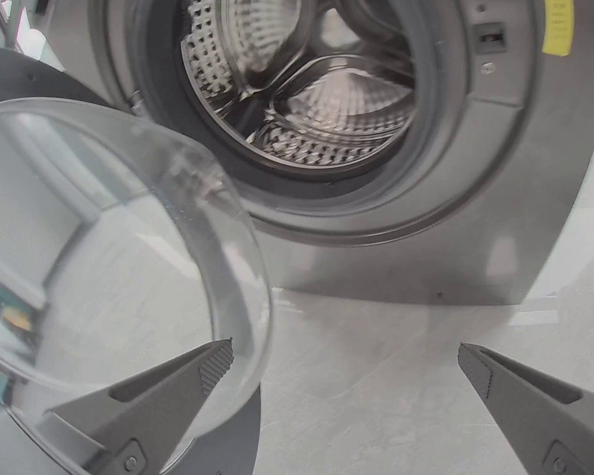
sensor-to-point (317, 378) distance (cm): 48.3
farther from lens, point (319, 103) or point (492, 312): point (319, 103)
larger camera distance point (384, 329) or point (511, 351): point (384, 329)
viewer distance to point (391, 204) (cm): 26.1
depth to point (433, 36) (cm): 11.5
